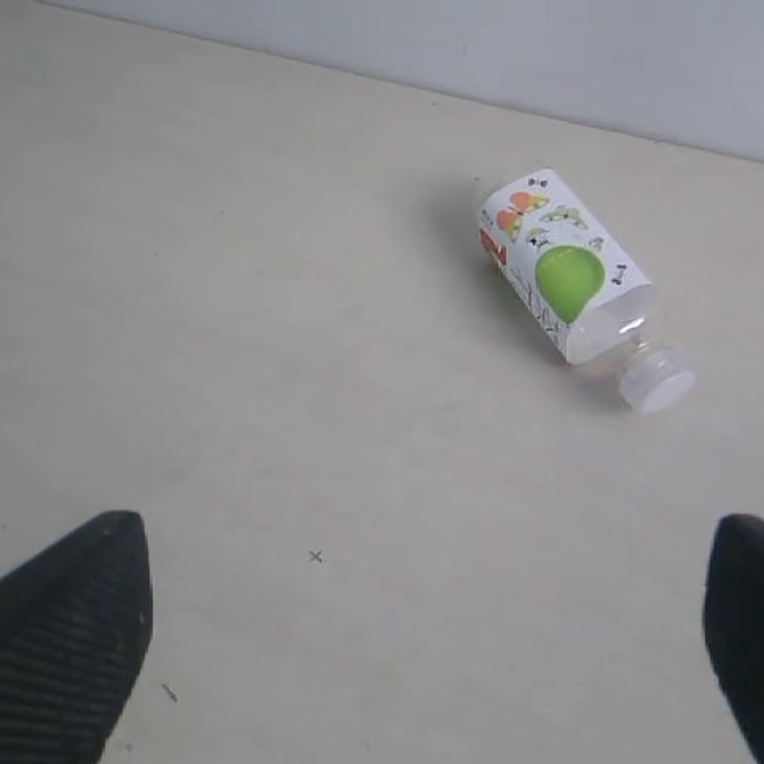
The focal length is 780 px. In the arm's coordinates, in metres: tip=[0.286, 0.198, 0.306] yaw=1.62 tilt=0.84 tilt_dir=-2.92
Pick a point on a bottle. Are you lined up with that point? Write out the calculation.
Bottle: pixel (586, 293)
Where the gripper would land if lowered straight down: (537, 702)
Offset right in the picture ~ 0.044 m
Offset up in the picture ~ 0.222 m
Picture right, in the arm's axes = (cos(yaw), sin(yaw)) = (cos(1.62), sin(1.62)) = (-0.049, 0.999)
Picture up, in the arm's axes = (-sin(yaw), cos(yaw)) = (-0.999, -0.049)
Move = offset right * picture right + offset up * picture up = 0.044 * (-0.049, 0.999) + 0.222 * (-0.999, -0.049) = (-0.224, 0.033) m
Goal = tip + move = (0.286, 0.198) + (-0.224, 0.033) = (0.062, 0.231) m
Distance to move = sqrt((-0.224)**2 + 0.033**2) = 0.226 m
Lined up (within 0.02 m)? 0.226 >= 0.02, so no
